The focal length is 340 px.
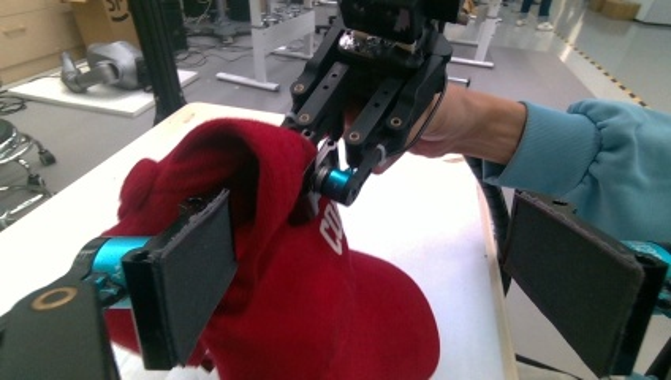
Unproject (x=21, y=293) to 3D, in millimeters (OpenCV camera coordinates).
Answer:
(-304, 100, 330)

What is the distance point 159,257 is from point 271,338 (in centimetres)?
7.5

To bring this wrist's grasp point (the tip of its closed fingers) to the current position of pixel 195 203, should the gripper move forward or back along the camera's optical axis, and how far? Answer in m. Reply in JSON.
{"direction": "back", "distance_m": 0.028}

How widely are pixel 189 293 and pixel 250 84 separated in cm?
254.7

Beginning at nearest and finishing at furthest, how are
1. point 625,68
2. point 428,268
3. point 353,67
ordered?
point 353,67 < point 428,268 < point 625,68

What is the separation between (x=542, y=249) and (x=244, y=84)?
8.501 feet

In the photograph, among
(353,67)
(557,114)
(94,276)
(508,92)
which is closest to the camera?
(94,276)

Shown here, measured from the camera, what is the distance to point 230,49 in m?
3.06

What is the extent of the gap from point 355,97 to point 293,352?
14.5 cm

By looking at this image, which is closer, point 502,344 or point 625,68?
point 502,344

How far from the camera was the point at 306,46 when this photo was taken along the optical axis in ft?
10.00

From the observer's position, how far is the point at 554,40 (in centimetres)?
405.8

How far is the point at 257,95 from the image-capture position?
2329mm

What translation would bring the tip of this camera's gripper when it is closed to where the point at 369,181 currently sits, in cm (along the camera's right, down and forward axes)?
(4.0, -2.0, 39.4)

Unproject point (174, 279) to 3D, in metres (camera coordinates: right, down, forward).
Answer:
(-0.031, 0.017, 0.066)

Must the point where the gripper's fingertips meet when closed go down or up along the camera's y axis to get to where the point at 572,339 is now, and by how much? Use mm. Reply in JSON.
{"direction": "down", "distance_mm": 25}

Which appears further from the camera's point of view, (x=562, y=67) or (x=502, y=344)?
(x=562, y=67)

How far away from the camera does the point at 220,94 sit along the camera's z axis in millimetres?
2311

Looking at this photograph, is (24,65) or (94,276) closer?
(94,276)

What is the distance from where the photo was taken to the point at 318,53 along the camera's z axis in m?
0.20

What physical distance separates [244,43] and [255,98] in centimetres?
128.6

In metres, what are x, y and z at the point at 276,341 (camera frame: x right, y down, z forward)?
(-0.022, 0.055, 0.125)

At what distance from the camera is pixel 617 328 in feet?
0.20

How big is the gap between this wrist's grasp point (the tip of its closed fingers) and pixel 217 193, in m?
0.05

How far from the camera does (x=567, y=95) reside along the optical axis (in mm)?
2691

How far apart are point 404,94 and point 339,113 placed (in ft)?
0.14

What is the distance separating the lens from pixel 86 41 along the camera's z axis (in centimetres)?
256.5
